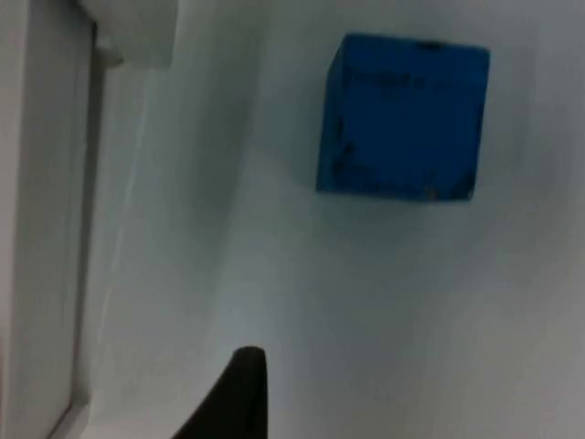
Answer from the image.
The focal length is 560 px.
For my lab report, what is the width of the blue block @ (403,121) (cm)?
approx. 5.9 cm
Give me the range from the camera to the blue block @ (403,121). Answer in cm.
approx. 18.7 cm
